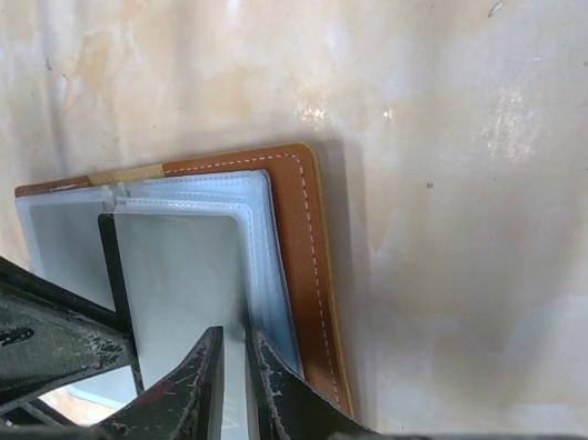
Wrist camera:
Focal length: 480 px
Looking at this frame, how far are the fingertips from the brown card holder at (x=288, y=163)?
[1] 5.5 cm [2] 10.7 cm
[1] 5.5 cm

